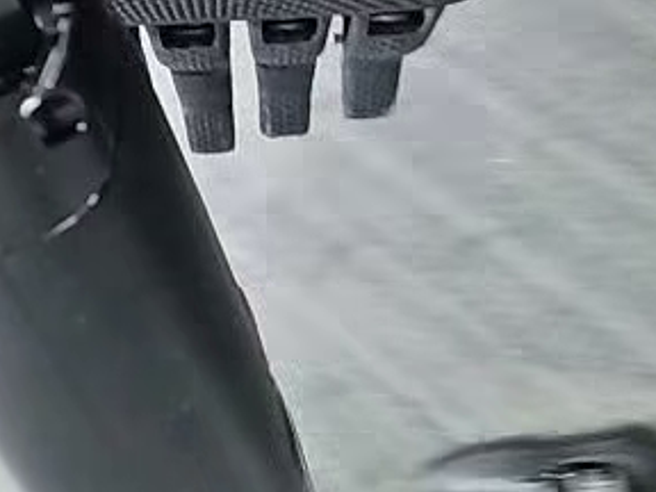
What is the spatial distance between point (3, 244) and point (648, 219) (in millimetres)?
602

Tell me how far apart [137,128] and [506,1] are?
592 mm

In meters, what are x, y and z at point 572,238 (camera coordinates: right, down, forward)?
(0.194, -0.008, 0.613)

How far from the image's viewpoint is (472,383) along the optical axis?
648mm

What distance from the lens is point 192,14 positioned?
7.4cm

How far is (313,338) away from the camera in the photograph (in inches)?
26.88

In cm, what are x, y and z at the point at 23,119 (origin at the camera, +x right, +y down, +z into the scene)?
(-2.7, -1.1, 5.8)

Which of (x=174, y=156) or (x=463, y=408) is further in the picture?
(x=463, y=408)

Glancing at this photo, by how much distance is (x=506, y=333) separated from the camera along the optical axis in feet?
2.085

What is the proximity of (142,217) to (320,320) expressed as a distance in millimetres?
611

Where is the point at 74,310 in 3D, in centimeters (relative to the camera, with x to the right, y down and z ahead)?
(-2.7, 0.7, 7.0)

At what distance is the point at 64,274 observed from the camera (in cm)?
6.8

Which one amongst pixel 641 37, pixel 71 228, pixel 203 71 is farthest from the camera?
pixel 641 37

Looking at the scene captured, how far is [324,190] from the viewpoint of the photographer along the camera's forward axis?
0.663m

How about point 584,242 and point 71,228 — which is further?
point 584,242

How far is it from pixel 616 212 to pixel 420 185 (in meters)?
0.150

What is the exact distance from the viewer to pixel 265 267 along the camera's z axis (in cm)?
68.9

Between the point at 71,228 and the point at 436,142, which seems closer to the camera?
the point at 71,228

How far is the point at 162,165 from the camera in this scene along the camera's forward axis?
0.075 metres

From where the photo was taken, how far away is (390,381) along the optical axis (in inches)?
26.27

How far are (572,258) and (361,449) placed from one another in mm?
255

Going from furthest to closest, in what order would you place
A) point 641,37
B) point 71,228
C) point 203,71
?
point 641,37 > point 203,71 > point 71,228

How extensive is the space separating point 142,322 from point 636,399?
0.607 meters
